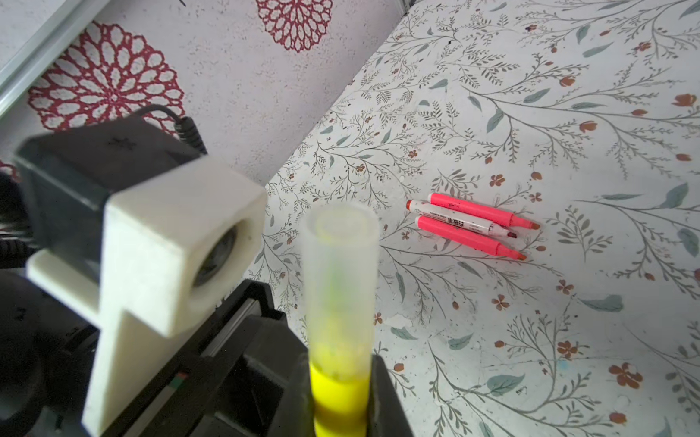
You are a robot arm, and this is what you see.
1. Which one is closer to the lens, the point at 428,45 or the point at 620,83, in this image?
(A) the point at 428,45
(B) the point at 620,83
(B) the point at 620,83
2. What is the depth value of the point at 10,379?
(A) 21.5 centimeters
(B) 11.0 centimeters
(B) 11.0 centimeters
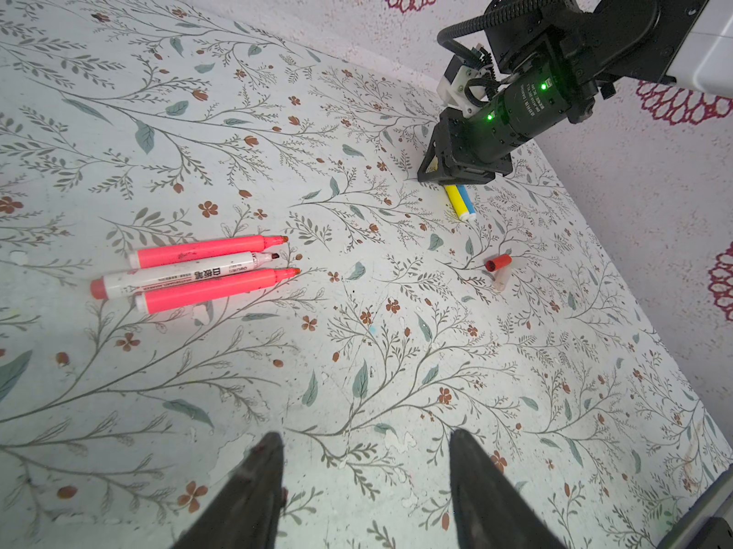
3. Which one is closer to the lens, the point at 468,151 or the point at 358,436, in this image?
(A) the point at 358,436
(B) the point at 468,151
(A) the point at 358,436
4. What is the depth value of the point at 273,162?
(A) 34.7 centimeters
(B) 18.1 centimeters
(A) 34.7 centimeters
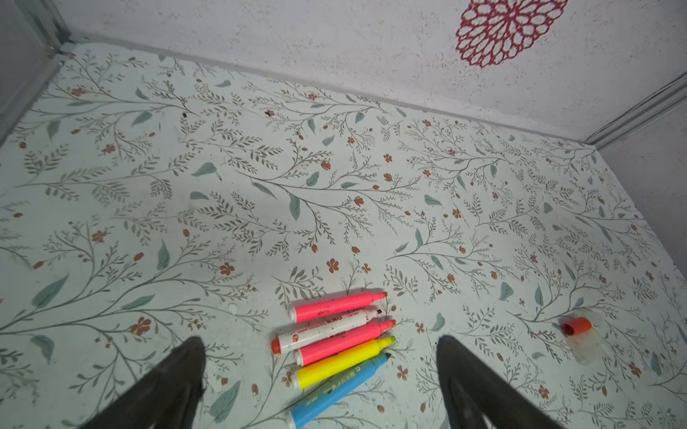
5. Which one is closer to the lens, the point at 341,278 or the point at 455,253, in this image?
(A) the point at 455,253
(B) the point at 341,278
(B) the point at 341,278
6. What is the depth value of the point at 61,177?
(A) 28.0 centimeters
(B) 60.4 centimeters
(A) 28.0 centimeters
